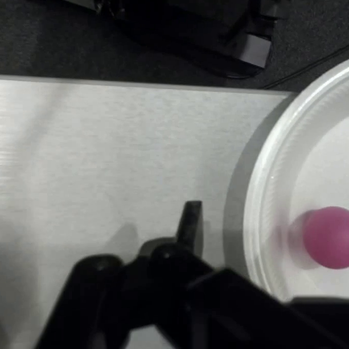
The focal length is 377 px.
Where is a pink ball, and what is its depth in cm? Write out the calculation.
Position in the image: (335, 237)
Edges: (334, 207), (334, 268)
Size in the image = 268 - 207 = 61 px
True size ~ 3.8 cm
Depth = focal length * true size / size in the image = 377 * 3.8 / 61 = 23.5 cm
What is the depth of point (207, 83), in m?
1.030
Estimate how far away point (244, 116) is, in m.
0.247
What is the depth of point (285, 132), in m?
0.228
